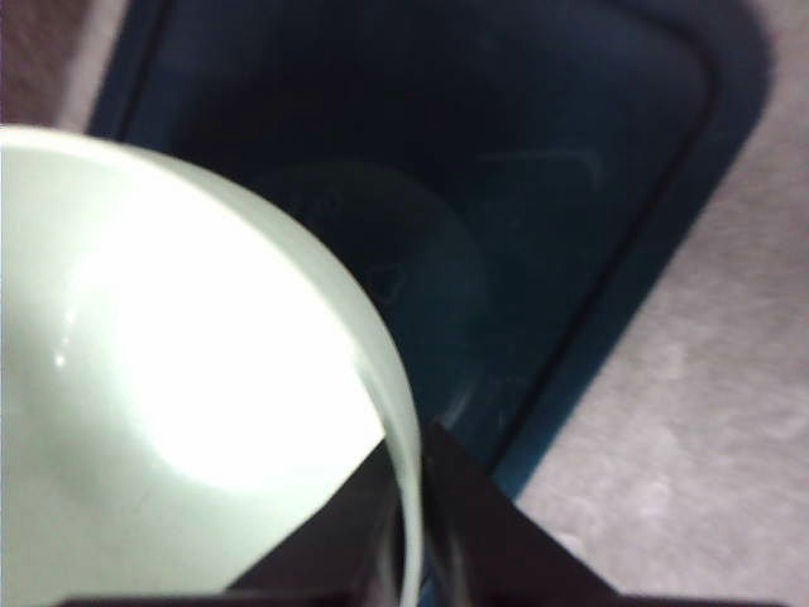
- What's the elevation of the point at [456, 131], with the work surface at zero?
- 0.000m
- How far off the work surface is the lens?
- 0.156m
